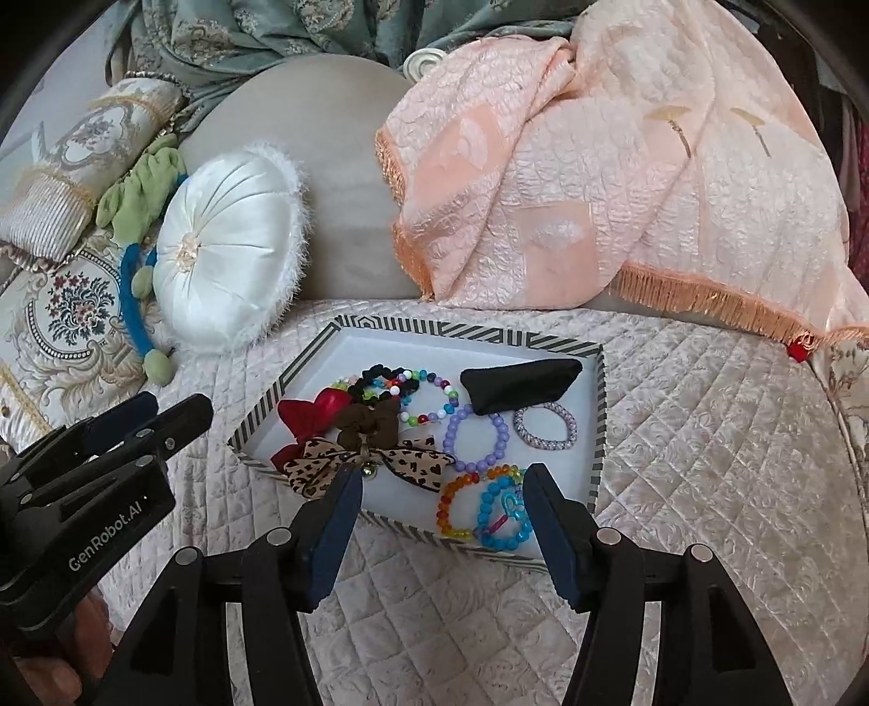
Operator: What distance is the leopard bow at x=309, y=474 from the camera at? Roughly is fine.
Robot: 248 mm
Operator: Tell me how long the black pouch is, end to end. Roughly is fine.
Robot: 100 mm
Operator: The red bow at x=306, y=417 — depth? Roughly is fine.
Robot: 309 mm
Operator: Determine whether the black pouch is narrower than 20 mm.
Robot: no
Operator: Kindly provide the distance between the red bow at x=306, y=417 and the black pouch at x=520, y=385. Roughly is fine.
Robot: 205 mm
